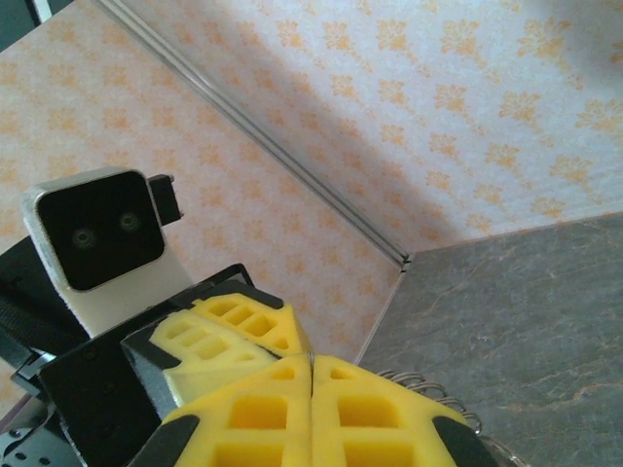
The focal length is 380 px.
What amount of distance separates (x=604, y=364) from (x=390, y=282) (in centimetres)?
58.1

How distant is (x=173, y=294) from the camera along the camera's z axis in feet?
0.58

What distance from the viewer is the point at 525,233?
674 mm

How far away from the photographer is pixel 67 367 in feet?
0.45

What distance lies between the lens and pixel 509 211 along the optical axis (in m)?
0.68

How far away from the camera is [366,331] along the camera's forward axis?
0.94 meters

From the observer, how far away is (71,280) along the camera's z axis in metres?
0.14

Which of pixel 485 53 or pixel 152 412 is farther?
pixel 485 53

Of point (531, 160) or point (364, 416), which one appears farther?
point (531, 160)

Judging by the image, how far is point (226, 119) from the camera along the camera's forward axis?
877 mm

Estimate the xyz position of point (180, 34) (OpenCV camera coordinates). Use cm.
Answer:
(-27.9, -40.6, 78.2)

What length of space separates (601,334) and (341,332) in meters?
0.55

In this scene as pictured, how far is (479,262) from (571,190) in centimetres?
20.9

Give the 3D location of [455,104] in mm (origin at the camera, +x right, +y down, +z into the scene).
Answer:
(208, -187, 564)

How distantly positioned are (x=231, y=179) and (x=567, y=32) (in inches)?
25.70

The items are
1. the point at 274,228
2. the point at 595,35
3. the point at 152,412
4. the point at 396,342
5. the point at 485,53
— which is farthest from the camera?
the point at 274,228

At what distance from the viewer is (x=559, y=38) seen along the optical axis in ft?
1.39

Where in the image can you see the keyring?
(428, 387)
